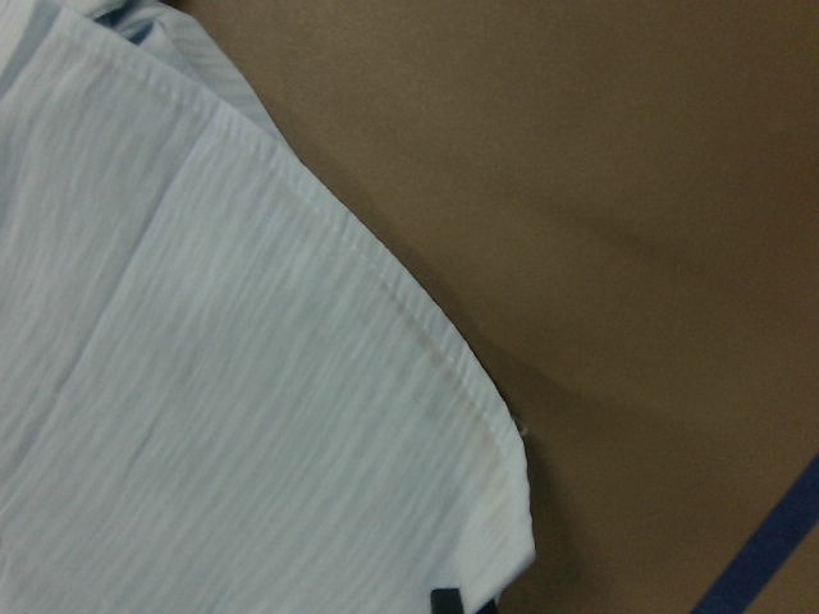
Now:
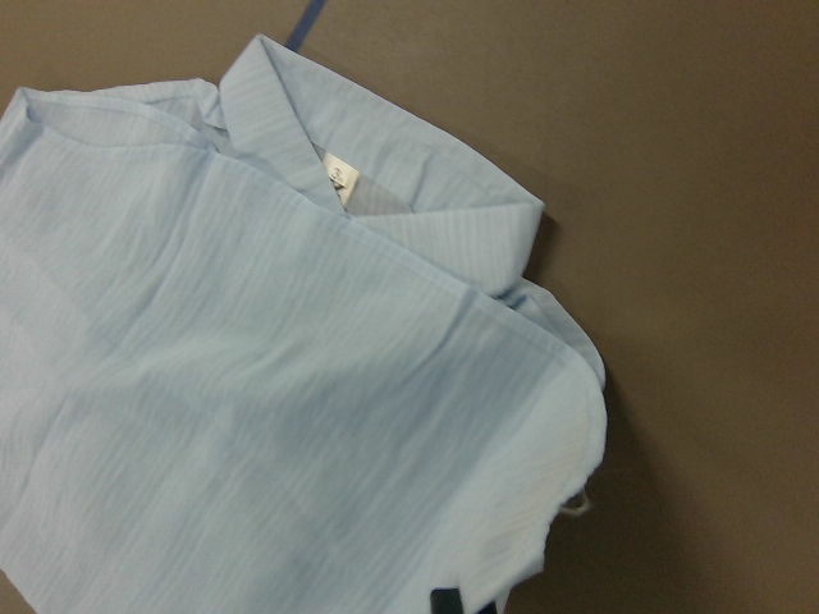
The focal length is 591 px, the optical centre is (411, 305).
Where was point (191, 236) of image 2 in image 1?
out of view
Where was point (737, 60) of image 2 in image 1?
out of view
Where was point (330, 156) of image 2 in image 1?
out of view
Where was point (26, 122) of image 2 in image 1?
out of view
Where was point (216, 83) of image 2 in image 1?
out of view
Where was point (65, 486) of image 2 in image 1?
out of view
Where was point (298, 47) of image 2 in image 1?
out of view
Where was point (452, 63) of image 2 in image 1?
out of view
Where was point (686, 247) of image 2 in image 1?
out of view
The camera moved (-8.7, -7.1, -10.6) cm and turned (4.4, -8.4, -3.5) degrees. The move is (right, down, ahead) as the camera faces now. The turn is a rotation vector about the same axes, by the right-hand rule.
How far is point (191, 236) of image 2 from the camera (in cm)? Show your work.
Match in image 1: out of view, so can't triangulate
Depth ≈ 35.8 cm
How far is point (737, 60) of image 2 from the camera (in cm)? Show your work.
Match in image 1: out of view, so can't triangulate
Depth ≈ 26.9 cm
